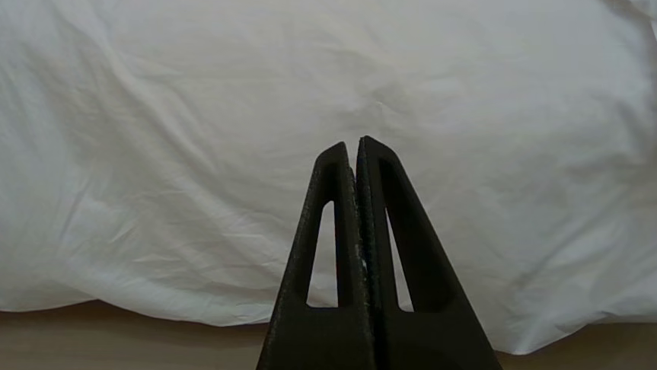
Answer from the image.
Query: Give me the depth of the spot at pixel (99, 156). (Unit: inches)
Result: About 22.2 in.
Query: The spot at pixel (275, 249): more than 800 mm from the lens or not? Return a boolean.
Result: false
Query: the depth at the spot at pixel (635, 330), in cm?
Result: About 90.0 cm from the camera.
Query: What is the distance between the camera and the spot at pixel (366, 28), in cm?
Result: 52.9 cm, roughly.
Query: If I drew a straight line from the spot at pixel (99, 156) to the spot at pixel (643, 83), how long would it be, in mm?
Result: 592 mm
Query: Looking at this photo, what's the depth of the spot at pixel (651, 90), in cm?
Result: It's 50.9 cm away.
